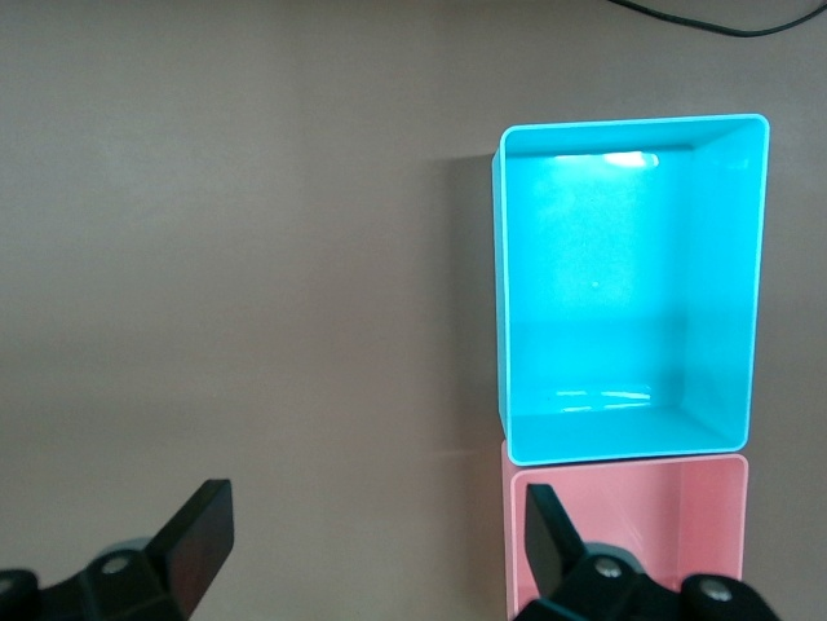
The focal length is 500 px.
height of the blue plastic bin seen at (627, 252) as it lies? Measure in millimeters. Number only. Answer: 96
